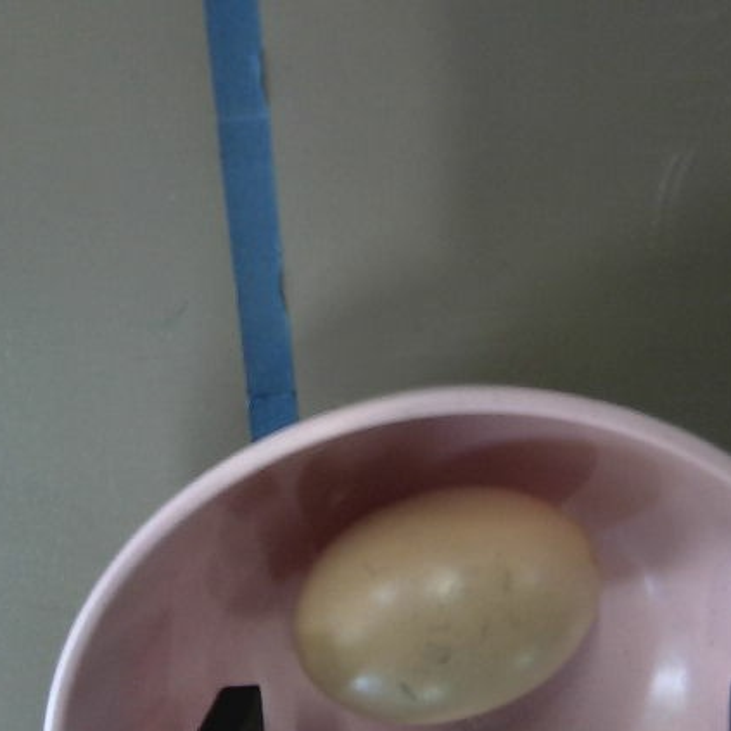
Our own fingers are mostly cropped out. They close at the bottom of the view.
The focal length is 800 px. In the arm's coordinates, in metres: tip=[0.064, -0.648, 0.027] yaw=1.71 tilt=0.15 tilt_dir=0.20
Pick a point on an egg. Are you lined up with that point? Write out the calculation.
Egg: at (448, 603)
Where the gripper would land: (489, 704)
Error right in the image ≈ -0.009 m
Error up in the image ≈ 0.029 m
Image right, in the arm's axes = (cos(yaw), sin(yaw)) = (cos(1.71), sin(1.71)) = (-0.139, 0.990)
Image up, in the arm's axes = (-sin(yaw), cos(yaw)) = (-0.990, -0.139)
Move = error right × image right + error up × image up = -0.009 × (-0.139, 0.990) + 0.029 × (-0.990, -0.139) = (-0.027, -0.013) m
Target = tip + move = (0.064, -0.648) + (-0.027, -0.013) = (0.037, -0.661) m
Length of the move = √((-0.027)² + (-0.013)²) = 0.030 m
Lined up (within 0.02 m)? 0.030 ≥ 0.02, so no
